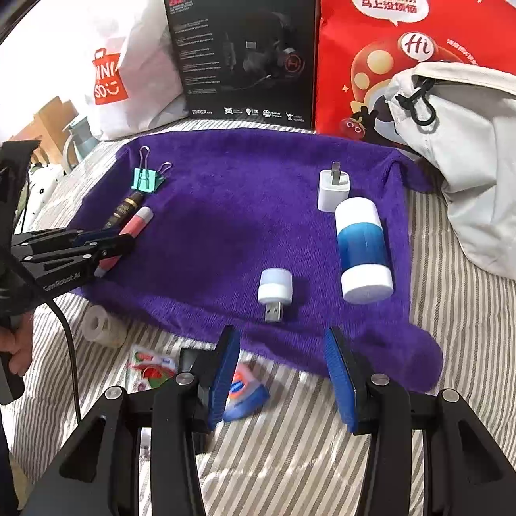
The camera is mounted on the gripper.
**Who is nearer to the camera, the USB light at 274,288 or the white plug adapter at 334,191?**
the USB light

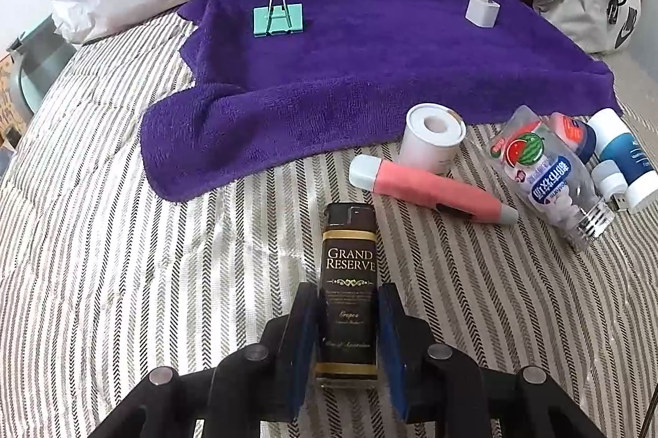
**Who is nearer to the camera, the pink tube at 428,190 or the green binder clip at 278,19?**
the pink tube

